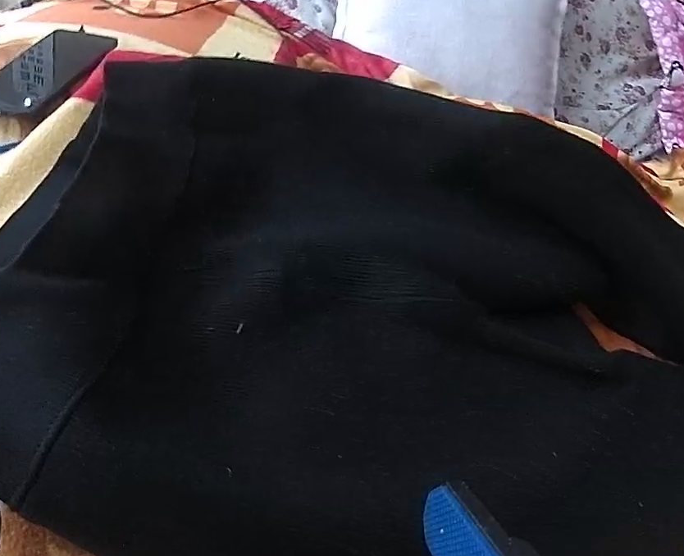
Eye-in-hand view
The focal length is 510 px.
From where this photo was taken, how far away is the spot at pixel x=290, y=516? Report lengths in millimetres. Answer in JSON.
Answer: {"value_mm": 122}
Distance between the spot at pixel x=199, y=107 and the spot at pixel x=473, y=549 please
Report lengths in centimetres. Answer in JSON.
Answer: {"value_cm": 23.2}
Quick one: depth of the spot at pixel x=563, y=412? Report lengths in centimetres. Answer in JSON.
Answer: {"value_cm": 19.3}
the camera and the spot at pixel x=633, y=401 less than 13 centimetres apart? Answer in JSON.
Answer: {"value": false}
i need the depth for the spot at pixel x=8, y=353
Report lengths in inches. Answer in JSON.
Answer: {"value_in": 4.8}
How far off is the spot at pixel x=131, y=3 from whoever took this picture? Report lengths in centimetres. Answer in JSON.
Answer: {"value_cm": 61.6}
